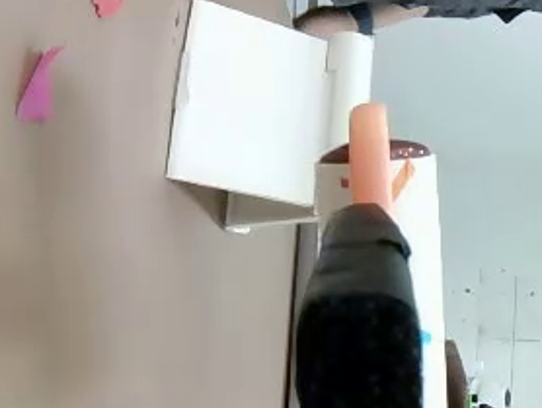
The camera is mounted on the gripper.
### Which is nearer to the camera, would you say: the lint roller near [375, 161] or the spot at [178, 301]?
lint roller near [375, 161]

### Tell me the distance from the viewpoint to the spot at [24, 202]. (Unit: mm) Number only.
228

### does the spot at [291, 293] exceed 2000mm in distance from the camera
no

### How far away does the spot at [439, 112] sit from the point where this was shot? (Unit: mm) Number only.
3706

### Of the spot at [513, 145] and the spot at [209, 299], which sits deeper in the scene?
spot at [513, 145]

